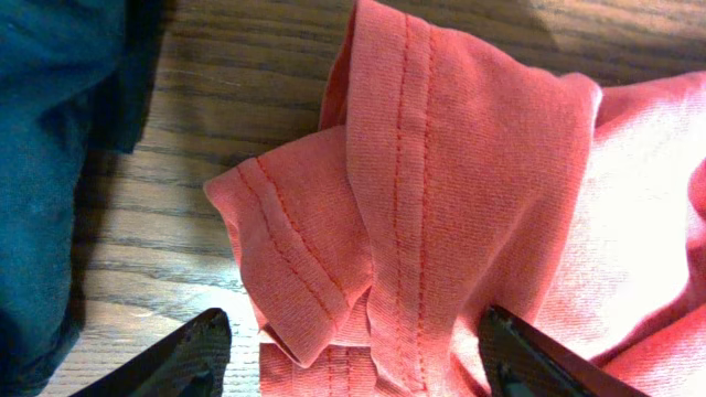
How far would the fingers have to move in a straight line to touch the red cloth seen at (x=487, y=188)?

0.050 m

